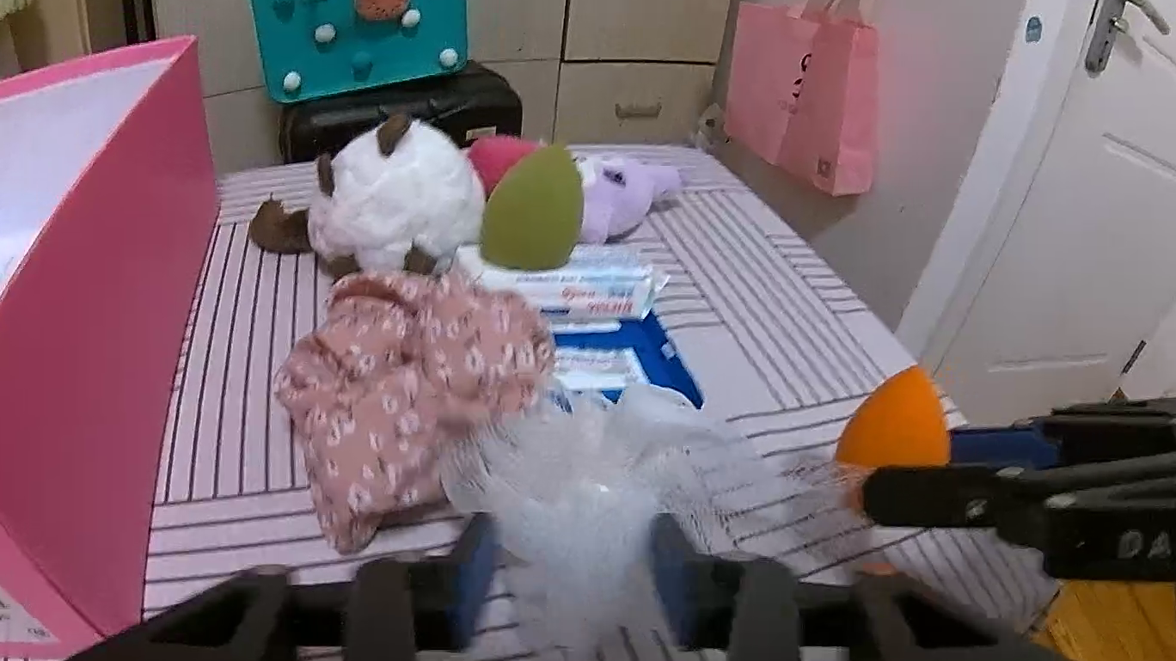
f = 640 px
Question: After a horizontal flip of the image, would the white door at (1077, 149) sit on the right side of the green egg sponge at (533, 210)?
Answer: No.

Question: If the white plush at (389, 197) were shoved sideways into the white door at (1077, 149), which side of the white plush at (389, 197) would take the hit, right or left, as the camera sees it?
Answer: Right.

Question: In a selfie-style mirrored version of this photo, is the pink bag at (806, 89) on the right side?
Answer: No.

